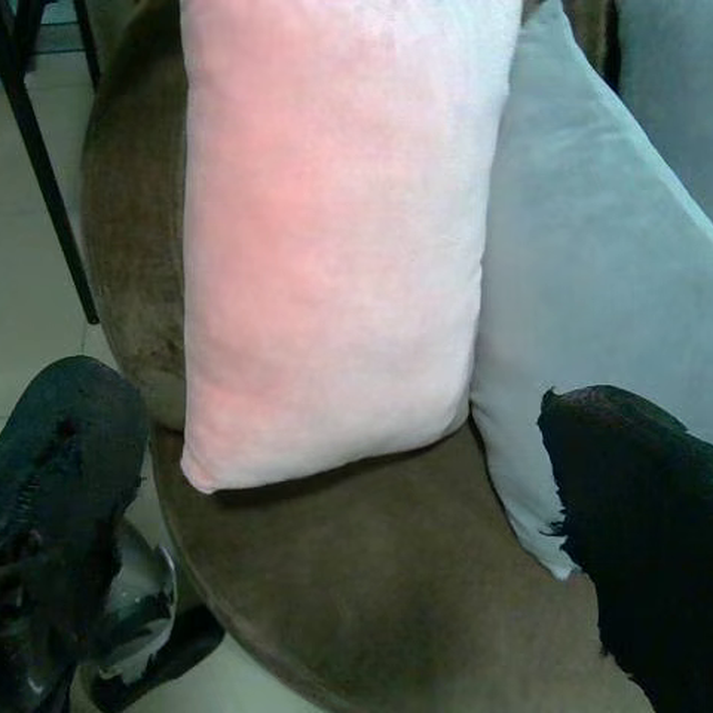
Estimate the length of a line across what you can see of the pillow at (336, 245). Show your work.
Physical size ≈ 21.1 cm
Edge pixels: (184, 245), (482, 245)
Size in pixels = 482 − 184 = 298 px
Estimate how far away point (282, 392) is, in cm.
41.4
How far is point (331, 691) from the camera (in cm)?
45.8
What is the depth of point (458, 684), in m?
0.445
